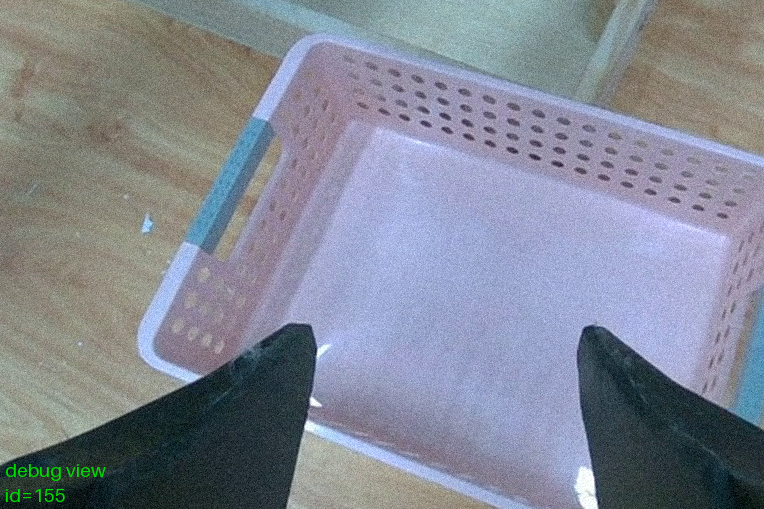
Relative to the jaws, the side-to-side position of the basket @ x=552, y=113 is 5.0 cm right.
